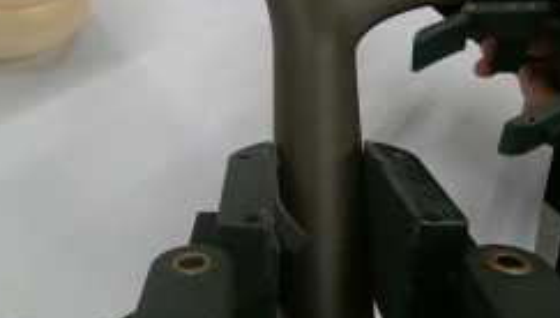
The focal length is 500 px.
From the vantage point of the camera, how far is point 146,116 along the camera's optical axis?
0.26 meters

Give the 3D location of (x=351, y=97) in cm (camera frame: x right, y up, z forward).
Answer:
(1.4, 1.2, 10.1)

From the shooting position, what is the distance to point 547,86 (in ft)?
1.08

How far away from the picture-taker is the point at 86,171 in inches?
8.80

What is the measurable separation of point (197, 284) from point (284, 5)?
0.07 meters

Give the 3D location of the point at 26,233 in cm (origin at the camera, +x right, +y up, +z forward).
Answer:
(-10.1, -3.0, 19.4)

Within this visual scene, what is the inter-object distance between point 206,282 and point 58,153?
7.12 inches

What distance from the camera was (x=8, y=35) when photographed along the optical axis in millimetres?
218

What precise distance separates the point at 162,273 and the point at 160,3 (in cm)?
28.4

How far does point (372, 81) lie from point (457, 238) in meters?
0.31

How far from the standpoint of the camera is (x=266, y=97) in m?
0.31

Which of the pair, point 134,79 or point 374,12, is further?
point 134,79

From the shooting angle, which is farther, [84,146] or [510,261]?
[84,146]

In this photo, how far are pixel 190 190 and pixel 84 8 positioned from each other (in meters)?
0.11

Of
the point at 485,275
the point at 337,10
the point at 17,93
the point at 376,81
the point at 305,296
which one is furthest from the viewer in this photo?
the point at 376,81

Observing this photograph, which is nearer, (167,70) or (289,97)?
(289,97)

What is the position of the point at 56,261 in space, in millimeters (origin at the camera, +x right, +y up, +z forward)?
(-89, -41, 193)

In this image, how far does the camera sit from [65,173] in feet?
0.71

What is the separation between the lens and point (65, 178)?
216 millimetres

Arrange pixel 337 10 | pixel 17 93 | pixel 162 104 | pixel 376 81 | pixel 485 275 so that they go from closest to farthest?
pixel 485 275
pixel 337 10
pixel 17 93
pixel 162 104
pixel 376 81

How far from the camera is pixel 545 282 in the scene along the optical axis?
6.7cm

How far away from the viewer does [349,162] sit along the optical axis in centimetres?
9.7

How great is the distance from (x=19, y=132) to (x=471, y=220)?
0.27 metres
